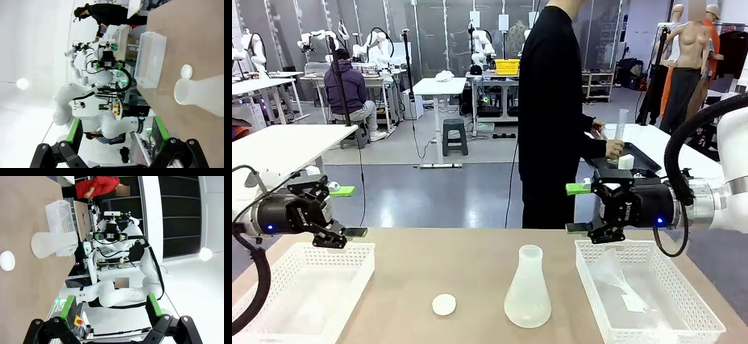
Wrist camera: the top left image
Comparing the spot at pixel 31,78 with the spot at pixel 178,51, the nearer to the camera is the spot at pixel 178,51.
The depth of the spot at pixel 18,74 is 12.0 feet.
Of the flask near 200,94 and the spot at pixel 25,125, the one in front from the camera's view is the flask near 200,94.
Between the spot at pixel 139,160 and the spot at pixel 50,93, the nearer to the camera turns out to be the spot at pixel 139,160.
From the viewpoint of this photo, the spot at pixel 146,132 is 2.6 feet away.
